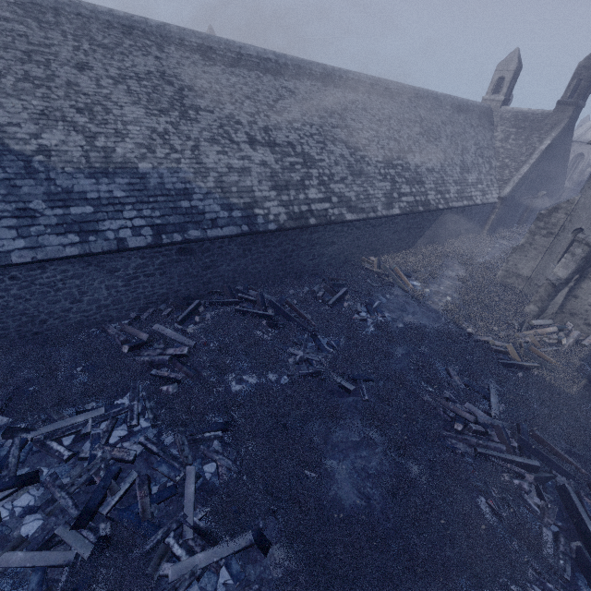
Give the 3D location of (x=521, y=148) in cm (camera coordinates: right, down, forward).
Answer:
(1787, -1166, 2339)

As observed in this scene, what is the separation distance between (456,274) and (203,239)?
46.5 feet

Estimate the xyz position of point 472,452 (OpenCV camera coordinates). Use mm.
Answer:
(4516, 4021, 7547)

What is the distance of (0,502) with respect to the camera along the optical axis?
5.60 m

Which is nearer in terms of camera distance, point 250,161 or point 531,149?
point 250,161

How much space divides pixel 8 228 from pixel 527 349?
1688cm

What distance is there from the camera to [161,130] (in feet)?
34.1

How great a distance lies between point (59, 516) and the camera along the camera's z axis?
5.55 m

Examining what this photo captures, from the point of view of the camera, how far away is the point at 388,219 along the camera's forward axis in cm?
1584

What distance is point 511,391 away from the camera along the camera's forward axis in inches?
365

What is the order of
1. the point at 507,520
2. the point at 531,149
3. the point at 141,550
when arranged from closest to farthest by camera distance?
the point at 141,550 < the point at 507,520 < the point at 531,149

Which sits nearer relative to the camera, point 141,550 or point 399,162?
point 141,550

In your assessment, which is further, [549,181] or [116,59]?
[549,181]

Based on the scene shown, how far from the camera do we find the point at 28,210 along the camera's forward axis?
26.0ft

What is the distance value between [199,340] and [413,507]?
23.5 feet

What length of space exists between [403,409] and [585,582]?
435 centimetres

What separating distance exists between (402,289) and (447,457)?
8.56 m

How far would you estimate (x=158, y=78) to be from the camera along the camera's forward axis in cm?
1102

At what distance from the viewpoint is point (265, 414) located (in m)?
7.65

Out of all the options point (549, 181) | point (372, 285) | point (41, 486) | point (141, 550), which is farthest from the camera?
point (549, 181)

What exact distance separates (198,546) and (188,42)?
1673cm

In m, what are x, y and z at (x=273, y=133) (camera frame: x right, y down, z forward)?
(-0.96, -7.18, 13.09)

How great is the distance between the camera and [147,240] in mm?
9188
